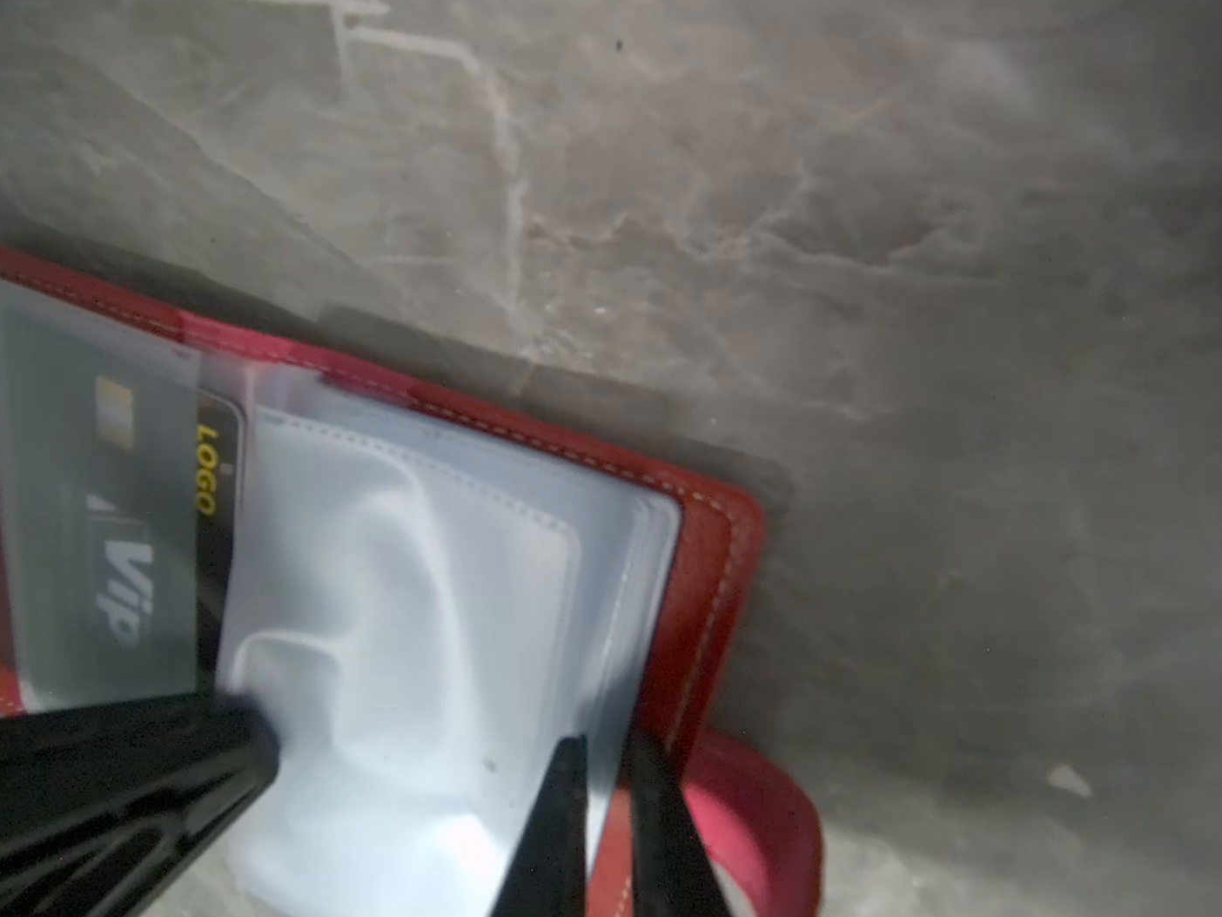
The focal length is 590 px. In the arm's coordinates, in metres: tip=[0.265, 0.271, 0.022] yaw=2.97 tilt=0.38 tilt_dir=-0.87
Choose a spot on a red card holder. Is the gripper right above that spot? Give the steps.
Red card holder: at (718, 545)
Spot straight below the gripper: (597, 761)
Gap right in the image ≈ 0.017 m
Gap up in the image ≈ 0.035 m
Image right, in the arm's axes = (cos(yaw), sin(yaw)) = (cos(2.97), sin(2.97)) = (-0.985, 0.171)
Image up, in the arm's axes = (-sin(yaw), cos(yaw)) = (-0.171, -0.985)
Move = gap right × image right + gap up × image up = 0.017 × (-0.985, 0.171) + 0.035 × (-0.171, -0.985) = (-0.023, -0.032) m
New position = tip + move = (0.265, 0.271) + (-0.023, -0.032) = (0.242, 0.239) m
Distance to move = √((-0.023)² + (-0.032)²) = 0.039 m
Lined up (within 0.02 m)? 0.039 ≥ 0.02, so no
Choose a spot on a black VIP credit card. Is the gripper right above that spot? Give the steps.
Black VIP credit card: at (219, 433)
Spot straight below the gripper: (597, 761)
Gap right in the image ≈ -0.067 m
Gap up in the image ≈ 0.047 m
Image right, in the arm's axes = (cos(yaw), sin(yaw)) = (cos(2.97), sin(2.97)) = (-0.985, 0.171)
Image up, in the arm's axes = (-sin(yaw), cos(yaw)) = (-0.171, -0.985)
Move = gap right × image right + gap up × image up = -0.067 × (-0.985, 0.171) + 0.047 × (-0.171, -0.985) = (0.058, -0.058) m
New position = tip + move = (0.265, 0.271) + (0.058, -0.058) = (0.323, 0.213) m
Distance to move = √(0.058² + (-0.058)²) = 0.082 m
Lined up (within 0.02 m)? 0.082 ≥ 0.02, so no
